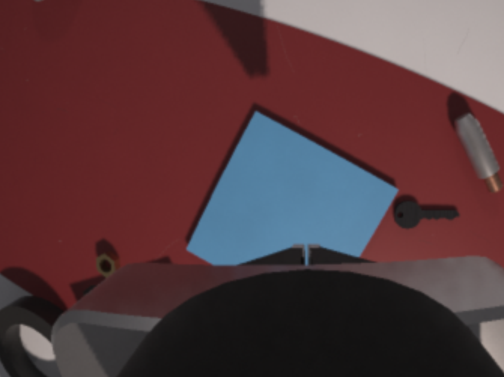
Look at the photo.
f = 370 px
How much higher or lower than the tool line is the tile at (288, 200), as seen by the wrist camera?
=> Up: 0.010 metres
How much higher or lower than the tool line is the plug at (479, 150), as seen by the wrist camera?
=> Up: 0.043 metres
How much higher or lower than the tool line is the nut at (103, 265), as seen by the wrist camera?
=> Down: 0.040 metres
How much higher or lower than the tool line is the roll of tape at (17, 355), as seen by the wrist camera?
=> Down: 0.140 metres
